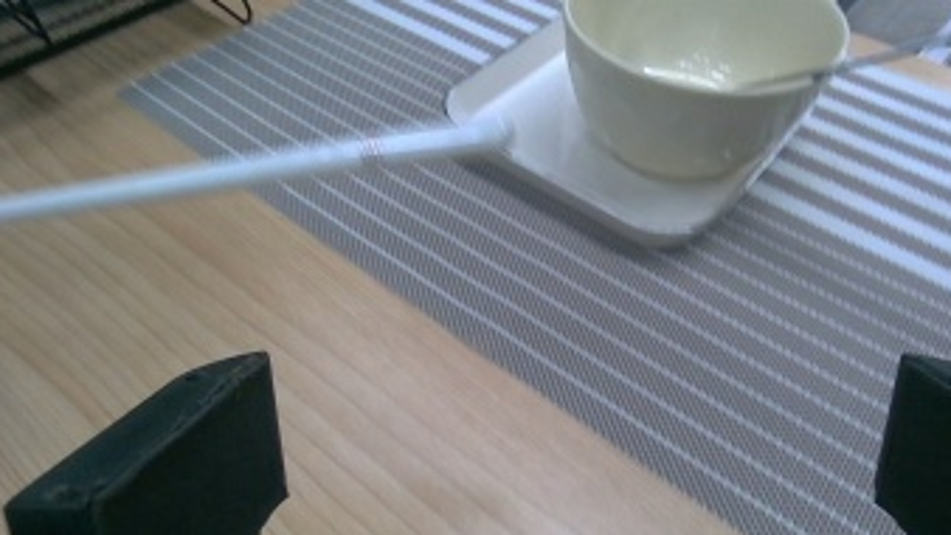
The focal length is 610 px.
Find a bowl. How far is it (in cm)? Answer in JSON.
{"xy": [671, 57], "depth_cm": 31.8}
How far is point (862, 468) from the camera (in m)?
0.215
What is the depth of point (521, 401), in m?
0.228
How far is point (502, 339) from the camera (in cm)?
24.3
